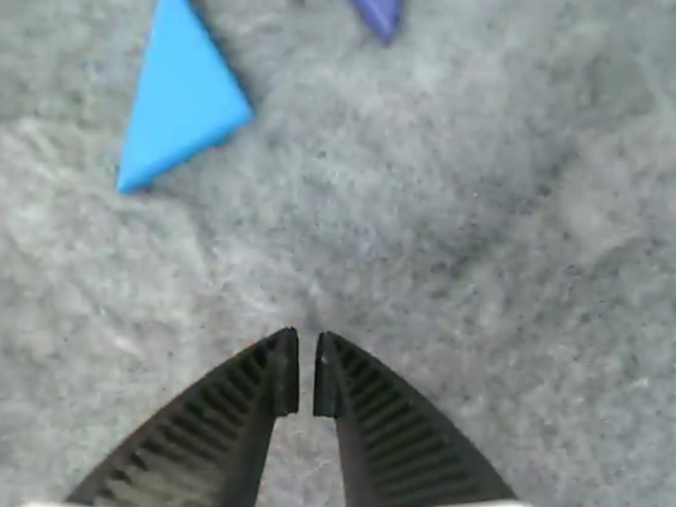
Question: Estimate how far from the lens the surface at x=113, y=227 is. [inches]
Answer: 5.0

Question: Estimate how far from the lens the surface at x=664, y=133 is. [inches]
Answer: 5.4

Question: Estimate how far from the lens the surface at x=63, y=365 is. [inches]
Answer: 5.2

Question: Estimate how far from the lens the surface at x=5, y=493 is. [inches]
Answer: 5.3

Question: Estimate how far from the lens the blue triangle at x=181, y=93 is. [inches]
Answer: 4.6

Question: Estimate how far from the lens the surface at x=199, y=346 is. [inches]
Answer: 5.2

